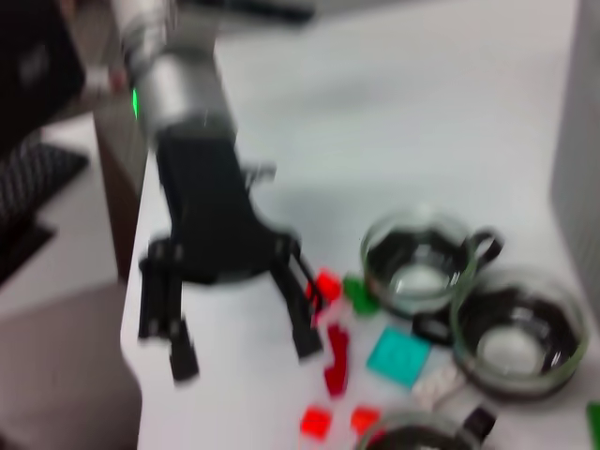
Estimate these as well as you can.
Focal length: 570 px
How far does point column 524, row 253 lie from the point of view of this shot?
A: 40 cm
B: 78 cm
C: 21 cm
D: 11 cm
A: 40 cm
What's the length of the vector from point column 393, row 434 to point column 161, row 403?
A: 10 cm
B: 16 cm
B: 16 cm
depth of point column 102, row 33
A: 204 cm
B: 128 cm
A: 204 cm
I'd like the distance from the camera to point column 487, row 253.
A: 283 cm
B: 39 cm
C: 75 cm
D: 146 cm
B: 39 cm
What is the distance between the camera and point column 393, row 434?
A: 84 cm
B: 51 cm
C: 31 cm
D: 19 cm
C: 31 cm
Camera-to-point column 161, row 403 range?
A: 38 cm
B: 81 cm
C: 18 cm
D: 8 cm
A: 38 cm
